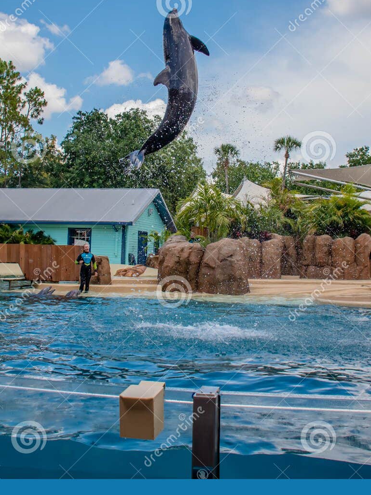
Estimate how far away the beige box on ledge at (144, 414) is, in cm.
291.4
